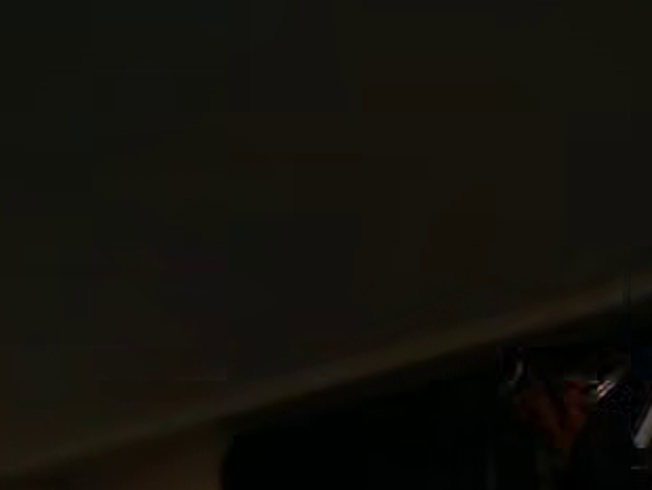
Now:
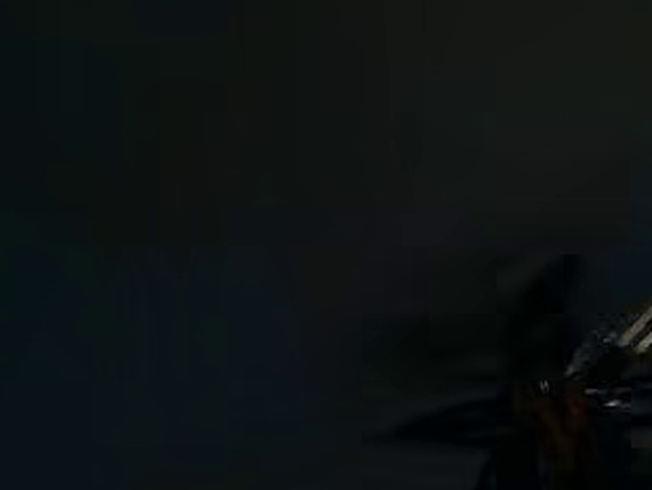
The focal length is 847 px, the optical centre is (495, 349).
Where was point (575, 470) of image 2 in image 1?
on the gripper
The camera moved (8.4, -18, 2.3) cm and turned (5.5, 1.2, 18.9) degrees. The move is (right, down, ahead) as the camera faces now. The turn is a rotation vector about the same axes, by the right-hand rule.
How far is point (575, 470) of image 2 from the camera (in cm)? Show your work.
In image 1: it moves with the camera, so can't triangulate
Estimated depth ~ 9.1 cm
